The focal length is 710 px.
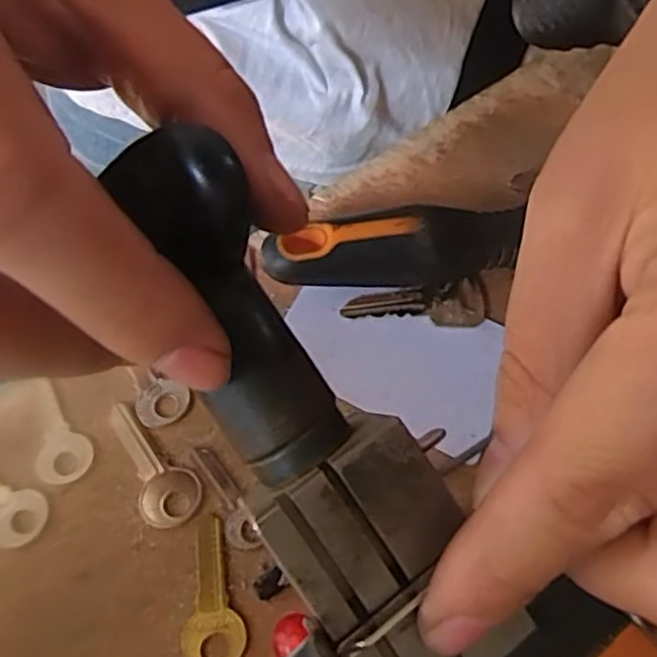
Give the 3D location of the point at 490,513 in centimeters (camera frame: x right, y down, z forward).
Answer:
(2.3, 2.6, 10.3)

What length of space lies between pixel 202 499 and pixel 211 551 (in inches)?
0.68

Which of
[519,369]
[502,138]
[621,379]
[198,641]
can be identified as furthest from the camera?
[502,138]

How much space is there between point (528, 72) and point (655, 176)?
0.24 metres

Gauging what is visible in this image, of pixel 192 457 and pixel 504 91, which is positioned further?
pixel 504 91

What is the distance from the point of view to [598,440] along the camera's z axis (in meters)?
0.09

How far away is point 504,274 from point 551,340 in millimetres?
163

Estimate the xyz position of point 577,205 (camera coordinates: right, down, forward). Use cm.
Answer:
(3.8, -1.9, 10.7)

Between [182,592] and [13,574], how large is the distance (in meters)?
0.06

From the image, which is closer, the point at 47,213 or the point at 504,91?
the point at 47,213

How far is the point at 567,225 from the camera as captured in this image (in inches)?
4.25

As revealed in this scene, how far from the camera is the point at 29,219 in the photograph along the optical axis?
3.45 inches

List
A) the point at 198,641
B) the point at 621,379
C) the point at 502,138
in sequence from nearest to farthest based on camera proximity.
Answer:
the point at 621,379 → the point at 198,641 → the point at 502,138

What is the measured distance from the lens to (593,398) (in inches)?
3.52

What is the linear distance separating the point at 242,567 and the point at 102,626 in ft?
0.15

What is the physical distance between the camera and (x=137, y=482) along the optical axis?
24.3 cm

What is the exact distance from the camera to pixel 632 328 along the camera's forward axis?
0.09 meters

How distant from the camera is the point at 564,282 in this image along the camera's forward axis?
0.357 feet

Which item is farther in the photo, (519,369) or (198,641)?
(198,641)

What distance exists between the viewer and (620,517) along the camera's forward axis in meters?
0.09

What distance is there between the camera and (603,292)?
0.347 feet

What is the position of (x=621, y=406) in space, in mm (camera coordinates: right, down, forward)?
(36, 9, 86)

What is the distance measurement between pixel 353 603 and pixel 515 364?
0.05 metres
